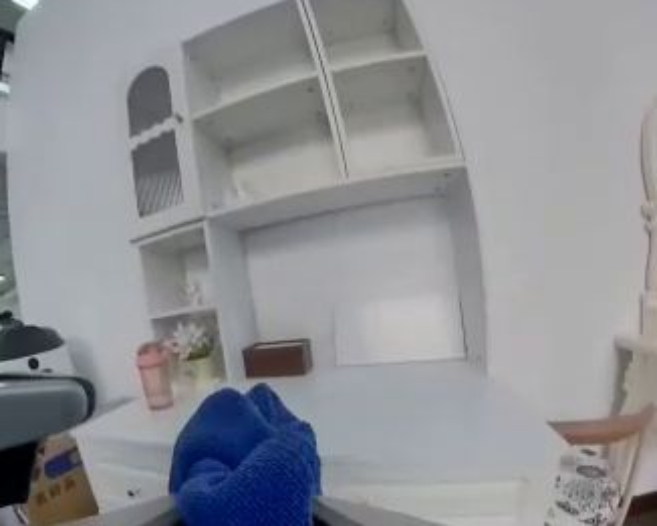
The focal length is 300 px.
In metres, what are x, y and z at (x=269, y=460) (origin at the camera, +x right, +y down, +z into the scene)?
(-0.016, 0.059, 0.077)

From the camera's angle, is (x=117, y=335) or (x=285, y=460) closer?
(x=285, y=460)

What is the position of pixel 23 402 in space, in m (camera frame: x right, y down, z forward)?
(-0.139, 0.056, 0.084)

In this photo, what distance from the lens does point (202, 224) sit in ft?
2.76

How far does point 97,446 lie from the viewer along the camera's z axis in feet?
1.54

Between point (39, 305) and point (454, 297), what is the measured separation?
207.8 centimetres

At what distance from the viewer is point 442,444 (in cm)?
41.6

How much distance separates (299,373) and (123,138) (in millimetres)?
995

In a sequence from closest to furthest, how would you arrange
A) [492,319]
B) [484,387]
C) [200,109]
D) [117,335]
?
[484,387]
[492,319]
[200,109]
[117,335]

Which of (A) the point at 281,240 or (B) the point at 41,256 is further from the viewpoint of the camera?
(B) the point at 41,256

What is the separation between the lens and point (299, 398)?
2.232ft

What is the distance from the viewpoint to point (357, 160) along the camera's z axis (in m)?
1.03

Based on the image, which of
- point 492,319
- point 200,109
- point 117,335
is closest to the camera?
point 492,319

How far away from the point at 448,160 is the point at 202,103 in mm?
779

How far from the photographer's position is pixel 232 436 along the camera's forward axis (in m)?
0.09

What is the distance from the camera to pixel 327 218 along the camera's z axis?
1.04 meters

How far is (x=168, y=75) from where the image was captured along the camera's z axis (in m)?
0.88

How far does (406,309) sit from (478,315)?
0.788 feet

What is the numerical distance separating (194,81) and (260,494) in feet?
3.87

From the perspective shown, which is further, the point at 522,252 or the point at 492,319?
the point at 522,252

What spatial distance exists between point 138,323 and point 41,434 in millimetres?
1256

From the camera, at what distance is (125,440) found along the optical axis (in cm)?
45.9

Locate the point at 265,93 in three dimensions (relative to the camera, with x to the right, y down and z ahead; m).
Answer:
(-0.163, -0.497, 0.853)
